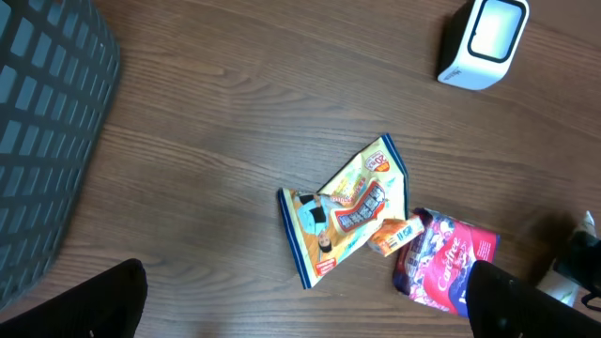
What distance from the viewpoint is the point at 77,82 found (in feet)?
1.044

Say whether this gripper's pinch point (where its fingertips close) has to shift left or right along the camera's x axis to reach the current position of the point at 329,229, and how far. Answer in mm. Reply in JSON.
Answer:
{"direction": "right", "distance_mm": 36}

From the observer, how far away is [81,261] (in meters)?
0.406

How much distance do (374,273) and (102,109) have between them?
1.484 ft

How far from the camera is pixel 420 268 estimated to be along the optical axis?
1.427ft

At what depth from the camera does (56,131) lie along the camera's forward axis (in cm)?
30.7

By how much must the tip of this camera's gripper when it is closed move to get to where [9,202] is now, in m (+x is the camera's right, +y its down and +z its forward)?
(-0.259, -0.005, 0.173)

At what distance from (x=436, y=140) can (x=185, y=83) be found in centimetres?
40.2

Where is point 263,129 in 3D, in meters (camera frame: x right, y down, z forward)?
(-0.058, -0.061, 0.455)

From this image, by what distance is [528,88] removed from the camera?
0.536 metres

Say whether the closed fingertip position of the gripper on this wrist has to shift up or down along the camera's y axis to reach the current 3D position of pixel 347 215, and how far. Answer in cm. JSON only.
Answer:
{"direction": "down", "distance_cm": 3.0}

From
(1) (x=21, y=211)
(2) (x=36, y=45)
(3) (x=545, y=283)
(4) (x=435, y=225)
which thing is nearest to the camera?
(2) (x=36, y=45)

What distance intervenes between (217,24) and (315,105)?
18.8 centimetres

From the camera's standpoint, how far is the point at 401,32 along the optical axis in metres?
0.500

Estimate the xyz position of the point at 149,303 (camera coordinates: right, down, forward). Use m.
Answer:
(-0.211, 0.185, 0.419)

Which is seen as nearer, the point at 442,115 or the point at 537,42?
the point at 442,115

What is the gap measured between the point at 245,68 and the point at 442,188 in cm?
36.8

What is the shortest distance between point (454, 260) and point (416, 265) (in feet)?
0.182

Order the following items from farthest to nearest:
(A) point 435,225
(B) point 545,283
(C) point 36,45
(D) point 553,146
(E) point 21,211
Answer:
(D) point 553,146 > (B) point 545,283 > (A) point 435,225 > (E) point 21,211 > (C) point 36,45

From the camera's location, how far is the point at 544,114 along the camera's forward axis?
0.540m

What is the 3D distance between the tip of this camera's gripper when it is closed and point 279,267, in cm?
37.4

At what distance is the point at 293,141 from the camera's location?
0.462 meters

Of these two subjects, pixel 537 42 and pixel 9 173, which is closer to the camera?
pixel 9 173

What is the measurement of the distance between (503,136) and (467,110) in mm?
83

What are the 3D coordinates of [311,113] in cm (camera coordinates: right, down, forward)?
(1.4, -8.7, 46.9)

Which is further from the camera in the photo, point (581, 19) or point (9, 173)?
point (581, 19)

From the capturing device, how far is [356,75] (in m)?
0.483
